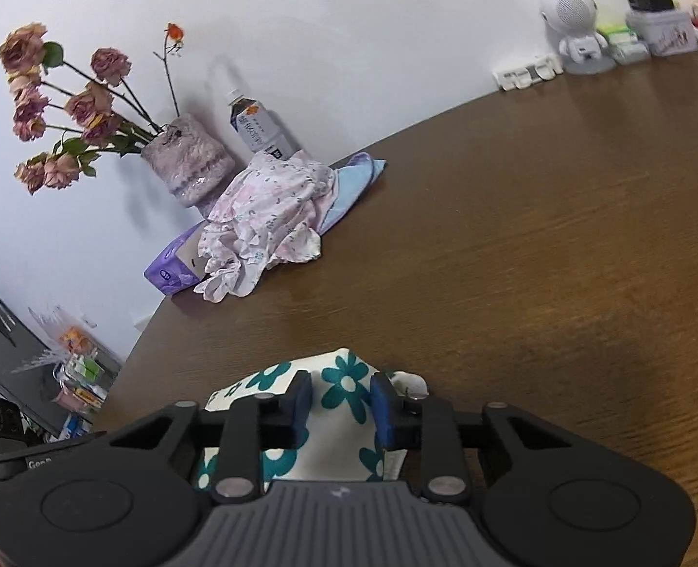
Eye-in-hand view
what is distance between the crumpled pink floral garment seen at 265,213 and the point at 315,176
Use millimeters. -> From the crumpled pink floral garment seen at 265,213 to the point at 315,176 it is 86 millimeters.
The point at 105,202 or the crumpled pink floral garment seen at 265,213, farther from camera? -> Between the point at 105,202 and the crumpled pink floral garment seen at 265,213, the more distant from the lens is the point at 105,202.
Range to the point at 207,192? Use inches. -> Seen from the camera, the point at 207,192 lies at a depth of 24 inches.
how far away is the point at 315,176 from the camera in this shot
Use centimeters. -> The estimated depth of the point at 315,176 from the camera is 46 centimeters.
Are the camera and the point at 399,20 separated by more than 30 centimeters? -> yes
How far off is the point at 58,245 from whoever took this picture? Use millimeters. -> In camera coordinates, the point at 58,245 has a depth of 1048 millimeters.
